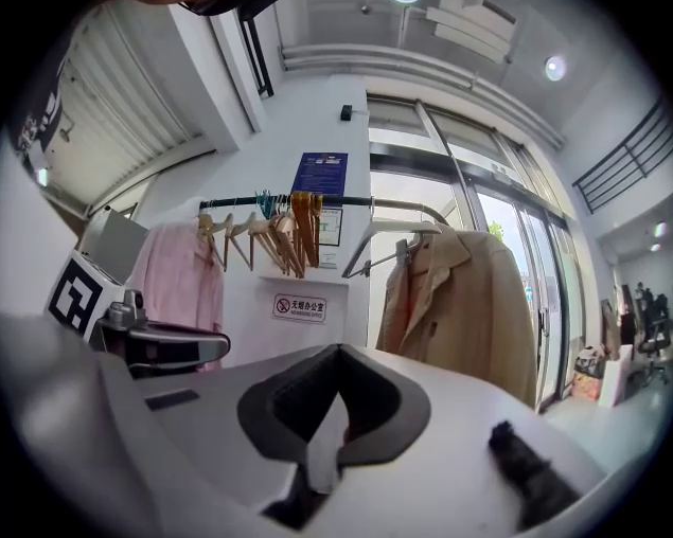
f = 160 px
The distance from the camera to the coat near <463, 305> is 24 cm.
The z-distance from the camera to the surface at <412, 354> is 32 cm.
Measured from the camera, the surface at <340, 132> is 101 cm away.
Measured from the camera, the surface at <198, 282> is 47 cm away.
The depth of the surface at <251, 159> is 100 cm.
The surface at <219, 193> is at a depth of 94 cm.
